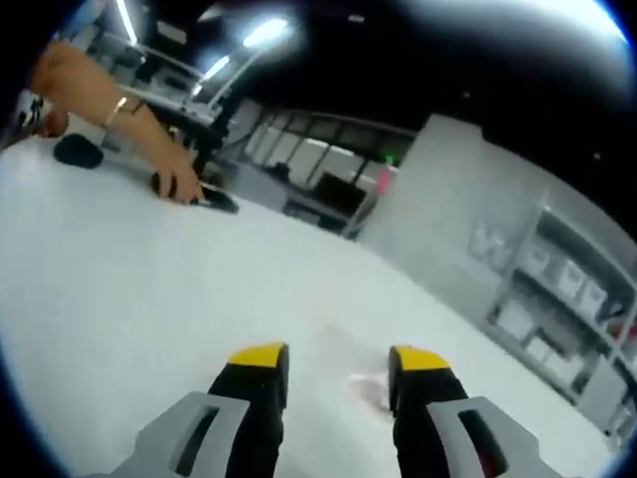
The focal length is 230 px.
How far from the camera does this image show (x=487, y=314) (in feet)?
6.636

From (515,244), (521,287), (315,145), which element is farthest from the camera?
(315,145)

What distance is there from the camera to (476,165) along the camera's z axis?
2.465 meters

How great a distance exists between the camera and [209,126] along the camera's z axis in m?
0.374

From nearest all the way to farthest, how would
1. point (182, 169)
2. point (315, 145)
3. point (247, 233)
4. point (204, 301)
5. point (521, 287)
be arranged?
point (204, 301) → point (182, 169) → point (247, 233) → point (521, 287) → point (315, 145)

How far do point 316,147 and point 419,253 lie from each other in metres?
3.038

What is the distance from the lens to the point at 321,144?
4.382 meters

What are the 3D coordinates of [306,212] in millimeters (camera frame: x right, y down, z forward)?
(-124, -276, 2370)

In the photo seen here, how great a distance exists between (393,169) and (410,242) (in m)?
1.179

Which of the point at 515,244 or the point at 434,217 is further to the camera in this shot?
the point at 434,217

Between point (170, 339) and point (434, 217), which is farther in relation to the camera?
point (434, 217)

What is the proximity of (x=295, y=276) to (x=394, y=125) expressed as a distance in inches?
164.89

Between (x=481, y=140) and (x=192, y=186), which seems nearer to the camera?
(x=192, y=186)

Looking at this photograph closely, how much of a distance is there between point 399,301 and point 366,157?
148.03 inches

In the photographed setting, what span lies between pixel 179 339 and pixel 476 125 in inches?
147.17

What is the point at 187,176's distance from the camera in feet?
0.934

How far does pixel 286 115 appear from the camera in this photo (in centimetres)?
511.1

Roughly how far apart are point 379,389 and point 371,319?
141mm

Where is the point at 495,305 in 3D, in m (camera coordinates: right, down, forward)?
(2.017, 0.765, 1.905)

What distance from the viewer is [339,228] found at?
9.408ft

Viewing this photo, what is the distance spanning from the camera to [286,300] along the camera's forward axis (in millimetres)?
227

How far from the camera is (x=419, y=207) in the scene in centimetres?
285.8

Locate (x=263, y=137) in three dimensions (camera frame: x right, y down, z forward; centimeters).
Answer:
(-149.9, -270.6, 543.5)
